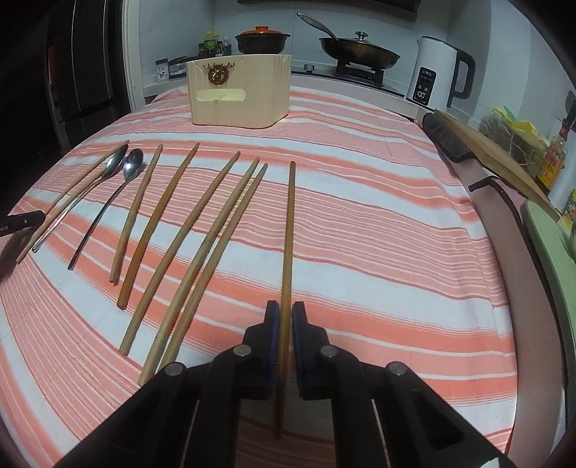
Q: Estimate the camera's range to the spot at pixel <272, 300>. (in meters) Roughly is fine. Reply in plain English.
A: 0.12 m or so.
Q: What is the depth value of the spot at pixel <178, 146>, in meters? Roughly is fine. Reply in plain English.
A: I'd estimate 0.24 m.
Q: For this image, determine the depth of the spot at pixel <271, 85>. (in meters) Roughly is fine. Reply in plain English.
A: Looks like 0.25 m.
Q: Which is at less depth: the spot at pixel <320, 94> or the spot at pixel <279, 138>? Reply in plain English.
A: That would be the spot at pixel <279, 138>.
